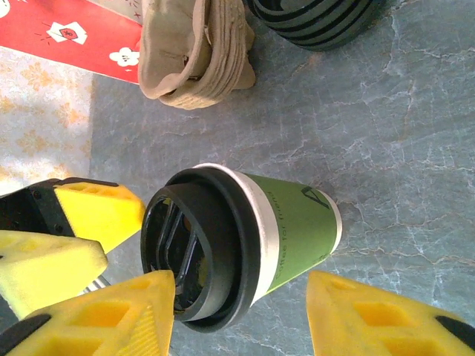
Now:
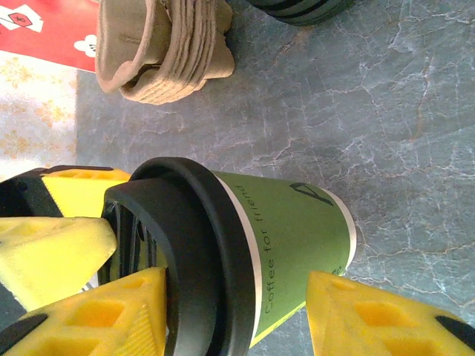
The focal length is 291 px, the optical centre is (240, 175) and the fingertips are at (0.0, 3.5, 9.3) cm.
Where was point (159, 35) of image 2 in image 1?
[202, 54]
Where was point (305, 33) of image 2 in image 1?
[317, 56]
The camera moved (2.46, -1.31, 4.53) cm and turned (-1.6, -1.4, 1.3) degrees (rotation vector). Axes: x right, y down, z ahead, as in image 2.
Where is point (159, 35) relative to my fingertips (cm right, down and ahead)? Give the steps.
Same point in image 1: (202, 54)
Lens distortion: small
With the camera's turn undone = (202, 54) rotated by (1.6, 1.4, -1.3) degrees = (206, 46)
Disparity in x = 206 - 159 = 47 px
Pixels from centre = 206 - 240 = -34 px
Depth = (focal length * move right - pixels from centre * move ahead) / disparity = (291 * 2.46 - (-34) * 4.53) / 47 = (715.86 - (-154.02)) / 47 = 869.88 / 47 = 18.5 cm
Right of the camera = (x - centre x) * depth / focal length = (159 - 240) * 18.5 / 291 = -5.1 cm
Down from the camera = (y - centre y) * depth / focal length = (35 - 175) * 18.5 / 291 = -8.9 cm
Offset = (right, down, depth) - fingertips = (-5.1, -8.9, 18.5) - (0.0, 3.5, 9.3) = (-5.1, -12.4, 9.2) cm
Between the fingers? no
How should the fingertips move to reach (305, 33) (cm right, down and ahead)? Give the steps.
Same point in image 1: (317, 56)
Lens distortion: small
With the camera's turn undone = (317, 56) rotated by (1.6, 1.4, -1.3) degrees = (323, 44)
Disparity in x = 323 - 305 = 18 px
Pixels from centre = 323 - 240 = 83 px
Depth = (focal length * move right - pixels from centre * move ahead) / disparity = (291 * 2.46 - 83 * 4.53) / 18 = (715.86 - 375.99) / 18 = 339.87 / 18 = 18.9 cm
Right of the camera = (x - centre x) * depth / focal length = (305 - 240) * 18.9 / 291 = 4.2 cm
Down from the camera = (y - centre y) * depth / focal length = (33 - 175) * 18.9 / 291 = -9.2 cm
Offset = (right, down, depth) - fingertips = (4.2, -9.2, 18.9) - (0.0, 3.5, 9.3) = (4.2, -12.7, 9.6) cm
Between the fingers? no
